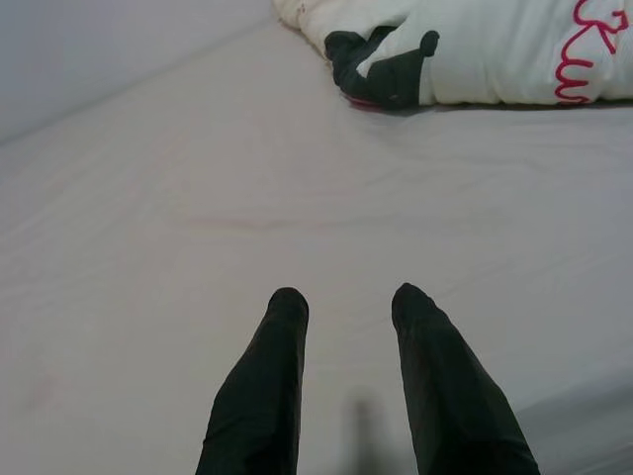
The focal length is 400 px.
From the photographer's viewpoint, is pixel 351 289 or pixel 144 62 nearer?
pixel 351 289

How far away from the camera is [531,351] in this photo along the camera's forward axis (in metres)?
0.20

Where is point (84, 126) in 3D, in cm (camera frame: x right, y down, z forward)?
(-45.0, -20.9, 75.3)

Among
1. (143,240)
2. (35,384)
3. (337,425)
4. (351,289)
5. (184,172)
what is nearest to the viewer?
(337,425)

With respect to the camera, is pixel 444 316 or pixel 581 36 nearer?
pixel 444 316

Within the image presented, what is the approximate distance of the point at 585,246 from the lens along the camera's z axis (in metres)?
0.22

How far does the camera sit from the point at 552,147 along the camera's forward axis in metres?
0.28

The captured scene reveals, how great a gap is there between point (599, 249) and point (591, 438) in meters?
0.10

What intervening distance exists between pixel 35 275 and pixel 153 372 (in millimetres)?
224

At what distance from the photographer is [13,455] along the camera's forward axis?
0.804 feet

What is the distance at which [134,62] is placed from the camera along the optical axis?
2.705 feet

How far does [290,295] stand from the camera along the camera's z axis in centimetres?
10.3

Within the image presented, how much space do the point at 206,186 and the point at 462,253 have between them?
0.860 feet

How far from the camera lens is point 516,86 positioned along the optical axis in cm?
30.0

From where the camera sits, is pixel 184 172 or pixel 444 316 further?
pixel 184 172

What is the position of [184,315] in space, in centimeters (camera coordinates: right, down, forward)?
(-9.8, 5.5, 28.3)

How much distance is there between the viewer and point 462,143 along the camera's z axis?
308 millimetres

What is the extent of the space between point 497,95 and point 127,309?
329 millimetres

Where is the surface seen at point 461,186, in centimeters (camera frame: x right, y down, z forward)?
(9.5, -3.5, 28.1)

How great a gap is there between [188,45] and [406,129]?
658mm

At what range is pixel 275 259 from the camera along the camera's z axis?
292 mm

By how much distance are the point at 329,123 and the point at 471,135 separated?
0.464ft

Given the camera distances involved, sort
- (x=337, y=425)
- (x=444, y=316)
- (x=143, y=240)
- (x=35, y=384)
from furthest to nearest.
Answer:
1. (x=143, y=240)
2. (x=35, y=384)
3. (x=337, y=425)
4. (x=444, y=316)
